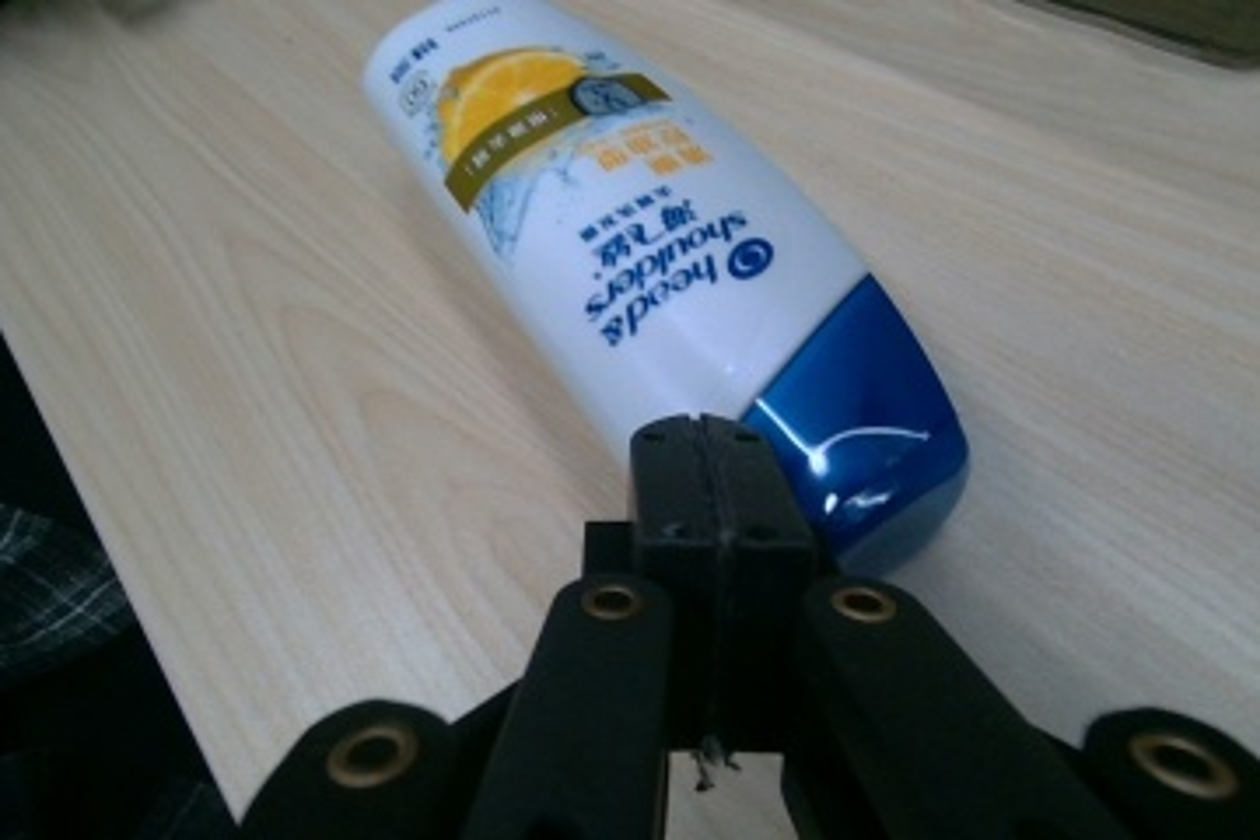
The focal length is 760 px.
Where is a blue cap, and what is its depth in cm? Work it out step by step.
Position in the image: (852, 411)
Edge pixels: (805, 343), (930, 533)
Size in pixels = sqrt((930 - 805)**2 + (533 - 343)**2) = 227 px
Actual size ~ 3.7 cm
Depth = focal length * actual size / size in pixels = 760 * 3.7 / 227 = 12.4 cm
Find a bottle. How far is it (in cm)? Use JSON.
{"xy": [698, 302], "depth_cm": 12.5}
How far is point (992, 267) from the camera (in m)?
0.152
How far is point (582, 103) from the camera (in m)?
0.154
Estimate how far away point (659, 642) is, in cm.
6.4
